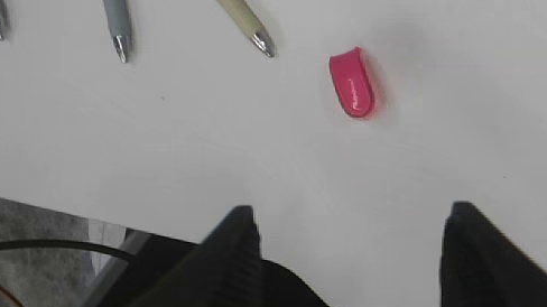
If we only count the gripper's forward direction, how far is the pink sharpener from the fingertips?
16.5 cm.
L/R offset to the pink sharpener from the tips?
0.6 cm right.
